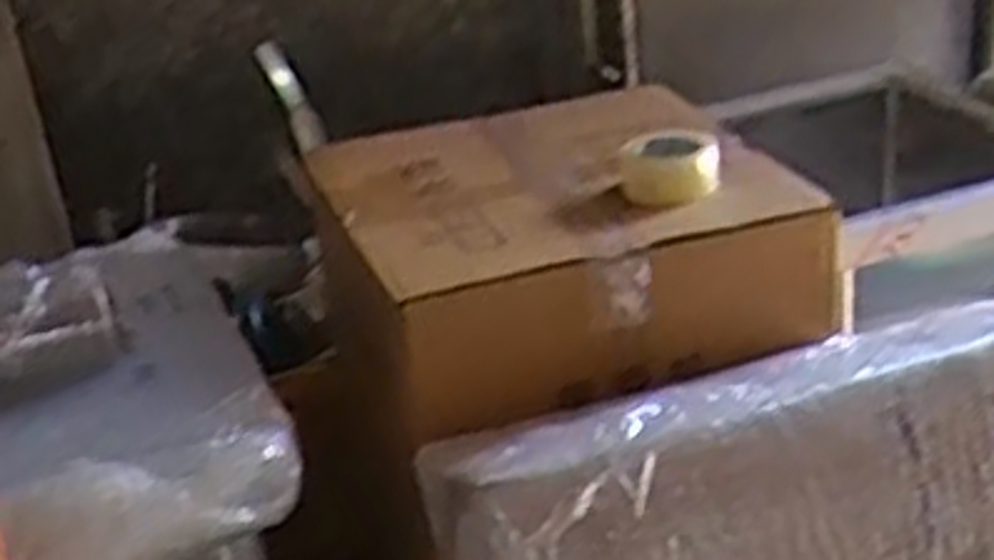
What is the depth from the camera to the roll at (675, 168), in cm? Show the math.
Edge pixels: (617, 168), (721, 168)
Actual size across the view ≈ 12.1 cm
Size in the image = 721 - 617 = 104 px
Focal length ≈ 1450 px
Depth = focal length · actual size / size in the image = 1450 · 12.1 / 104 = 168.7 cm
